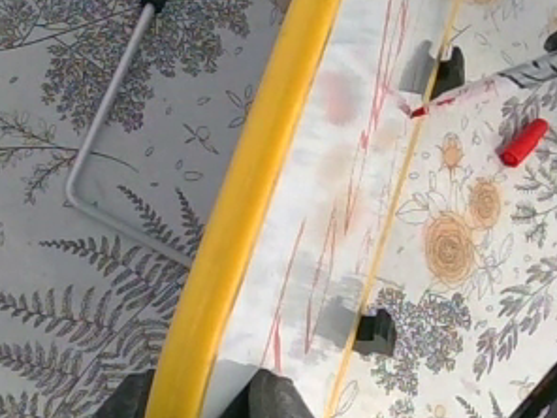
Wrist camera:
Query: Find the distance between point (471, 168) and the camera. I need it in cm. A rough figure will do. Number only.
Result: 48
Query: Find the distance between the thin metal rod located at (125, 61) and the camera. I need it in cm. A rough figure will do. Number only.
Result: 35
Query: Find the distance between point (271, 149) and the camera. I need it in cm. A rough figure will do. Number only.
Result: 11
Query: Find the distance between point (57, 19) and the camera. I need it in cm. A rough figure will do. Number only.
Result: 34
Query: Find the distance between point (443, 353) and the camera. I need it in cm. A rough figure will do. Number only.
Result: 45
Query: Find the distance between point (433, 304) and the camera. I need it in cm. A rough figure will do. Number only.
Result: 45
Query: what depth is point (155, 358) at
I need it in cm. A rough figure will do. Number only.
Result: 34
